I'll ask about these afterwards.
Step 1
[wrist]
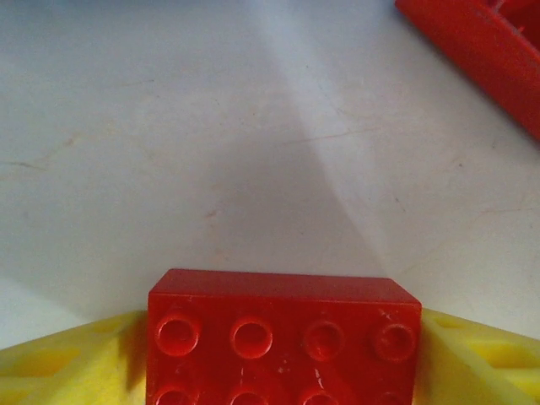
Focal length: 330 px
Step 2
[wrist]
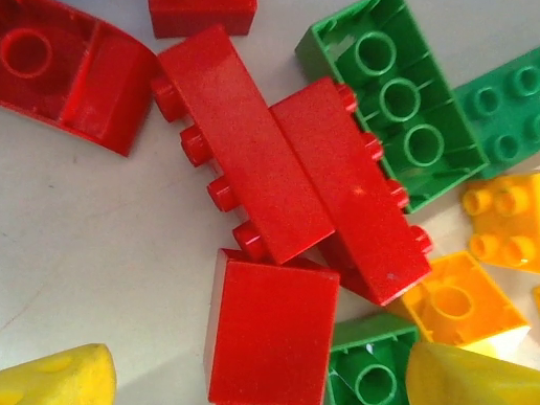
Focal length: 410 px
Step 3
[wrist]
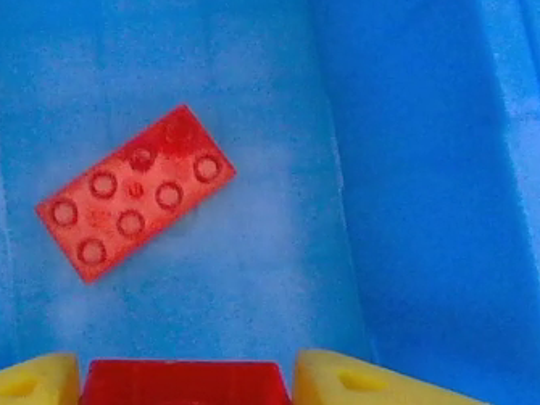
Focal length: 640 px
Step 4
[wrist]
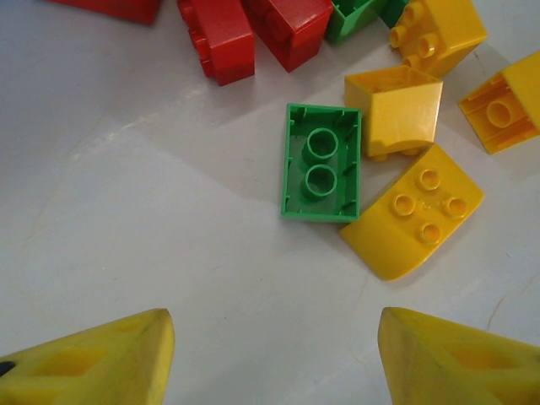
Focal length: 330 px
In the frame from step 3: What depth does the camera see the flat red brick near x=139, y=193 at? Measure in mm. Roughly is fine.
around 212 mm

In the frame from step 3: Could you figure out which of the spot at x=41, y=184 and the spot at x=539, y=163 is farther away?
the spot at x=41, y=184

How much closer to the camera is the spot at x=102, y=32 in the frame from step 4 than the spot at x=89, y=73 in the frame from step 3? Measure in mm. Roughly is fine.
65 mm

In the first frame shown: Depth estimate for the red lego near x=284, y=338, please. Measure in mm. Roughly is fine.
around 75 mm

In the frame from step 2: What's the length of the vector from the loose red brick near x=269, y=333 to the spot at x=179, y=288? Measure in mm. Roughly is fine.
around 40 mm

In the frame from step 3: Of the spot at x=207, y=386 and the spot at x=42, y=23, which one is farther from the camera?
the spot at x=42, y=23

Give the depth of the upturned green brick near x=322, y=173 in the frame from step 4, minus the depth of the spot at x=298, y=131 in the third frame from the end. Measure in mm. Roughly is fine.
28 mm

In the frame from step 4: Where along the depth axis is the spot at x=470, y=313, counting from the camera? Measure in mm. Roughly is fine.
around 153 mm

